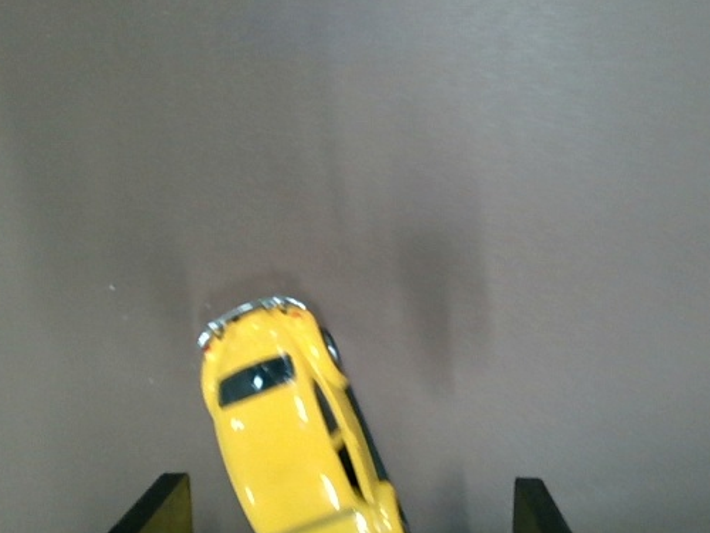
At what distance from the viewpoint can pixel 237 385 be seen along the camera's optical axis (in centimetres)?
18.0

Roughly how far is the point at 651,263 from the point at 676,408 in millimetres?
54

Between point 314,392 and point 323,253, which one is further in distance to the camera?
point 323,253

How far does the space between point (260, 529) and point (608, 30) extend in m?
0.208

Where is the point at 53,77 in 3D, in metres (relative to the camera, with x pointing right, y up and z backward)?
(-0.110, 0.069, -0.211)

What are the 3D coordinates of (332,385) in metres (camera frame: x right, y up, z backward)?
(-0.007, -0.041, -0.189)

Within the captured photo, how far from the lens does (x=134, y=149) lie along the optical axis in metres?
0.208

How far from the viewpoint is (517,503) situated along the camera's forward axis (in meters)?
0.137

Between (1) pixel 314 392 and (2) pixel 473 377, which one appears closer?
(1) pixel 314 392

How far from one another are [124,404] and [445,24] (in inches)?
7.18

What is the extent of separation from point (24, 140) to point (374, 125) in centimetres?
12.9

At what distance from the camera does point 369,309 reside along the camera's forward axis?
0.661ft

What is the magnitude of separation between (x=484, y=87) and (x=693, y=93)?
7.5 cm

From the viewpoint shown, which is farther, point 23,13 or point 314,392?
point 23,13

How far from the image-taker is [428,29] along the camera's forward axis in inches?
7.82

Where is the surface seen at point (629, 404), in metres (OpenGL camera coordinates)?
(0.101, -0.051, -0.193)

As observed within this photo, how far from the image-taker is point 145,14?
0.207 metres

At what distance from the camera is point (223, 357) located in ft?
0.611

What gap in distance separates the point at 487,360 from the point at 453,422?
0.026 metres

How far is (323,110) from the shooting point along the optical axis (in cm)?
20.2

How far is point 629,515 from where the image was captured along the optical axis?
19.3 cm
